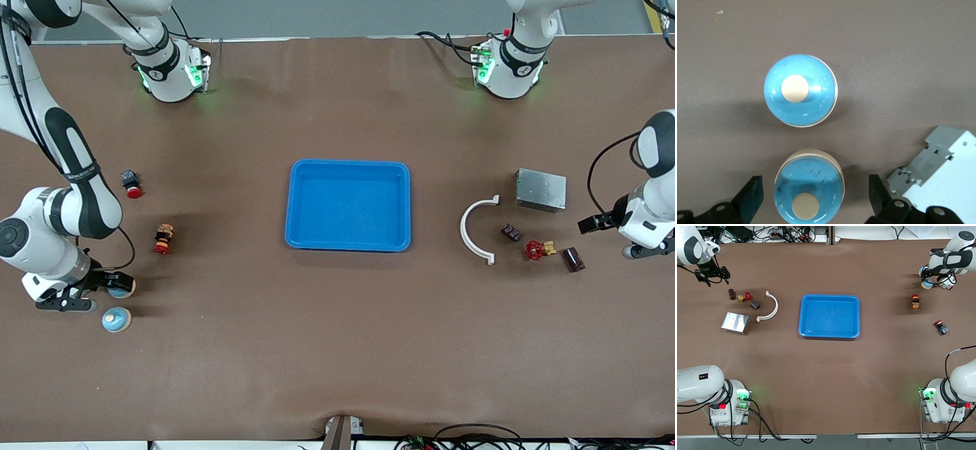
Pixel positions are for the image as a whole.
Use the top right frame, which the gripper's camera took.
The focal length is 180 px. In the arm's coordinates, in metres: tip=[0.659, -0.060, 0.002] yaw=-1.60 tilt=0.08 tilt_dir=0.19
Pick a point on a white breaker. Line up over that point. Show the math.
White breaker: at (938, 163)
Going straight down, the gripper lands at: (815, 178)
Error right in the image ≈ 0.098 m
Error up in the image ≈ 0.020 m
Image right, in the arm's axes = (cos(yaw), sin(yaw)) = (cos(-1.60), sin(-1.60)) = (-0.029, -1.000)
Image up, in the arm's axes = (-sin(yaw), cos(yaw)) = (1.000, -0.029)
Move = error right * image right + error up * image up = 0.098 * (-0.029, -1.000) + 0.020 * (1.000, -0.029) = (0.017, -0.099) m
Goal = tip + move = (0.659, -0.060) + (0.017, -0.099) = (0.676, -0.159) m
Length of the move = sqrt(0.017^2 + (-0.099)^2) = 0.100 m
Lined up to begin with (within 0.02 m)? 0.100 >= 0.02, so no
